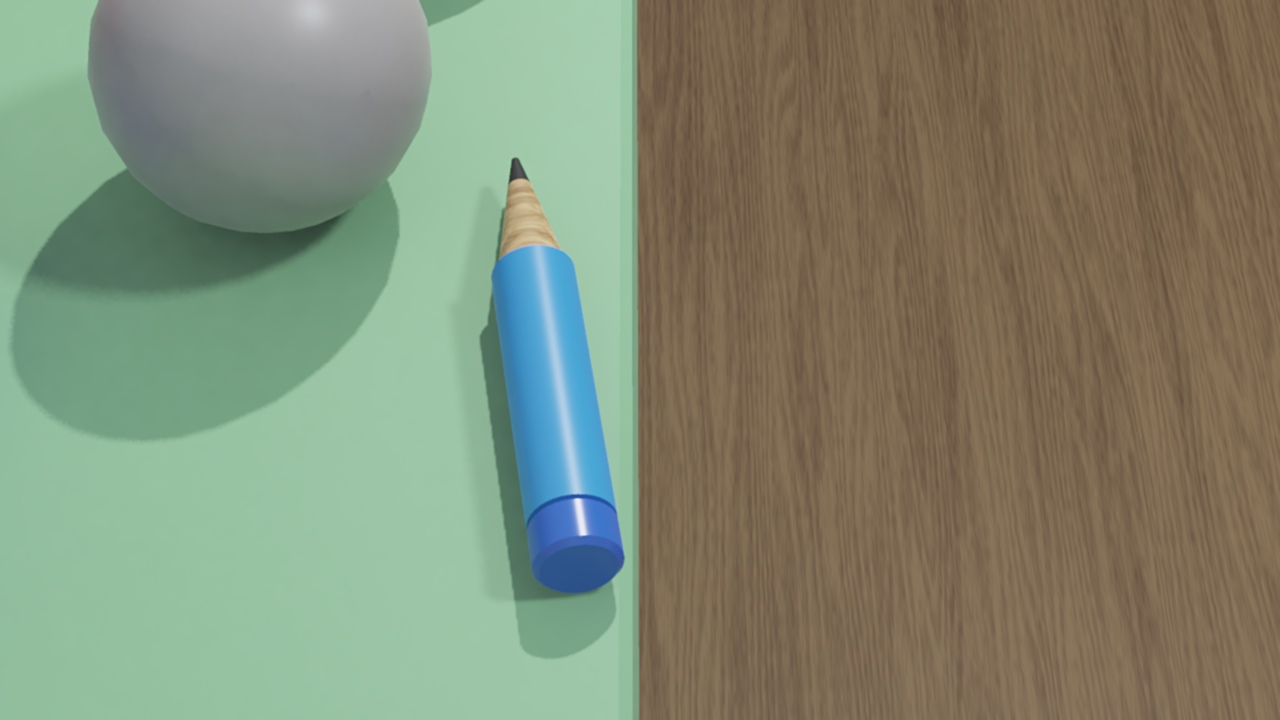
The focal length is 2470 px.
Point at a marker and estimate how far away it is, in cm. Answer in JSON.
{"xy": [553, 402], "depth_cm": 38.0}
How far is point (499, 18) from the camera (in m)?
0.460
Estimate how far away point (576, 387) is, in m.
0.383
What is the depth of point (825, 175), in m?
1.306
